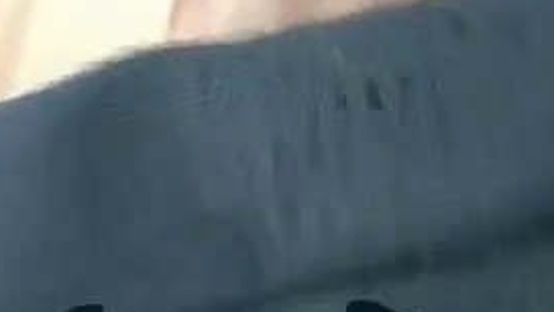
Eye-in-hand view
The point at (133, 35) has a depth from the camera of 0.186m.
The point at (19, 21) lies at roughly 0.197m from the camera.
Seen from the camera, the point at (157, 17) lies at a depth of 0.186m.
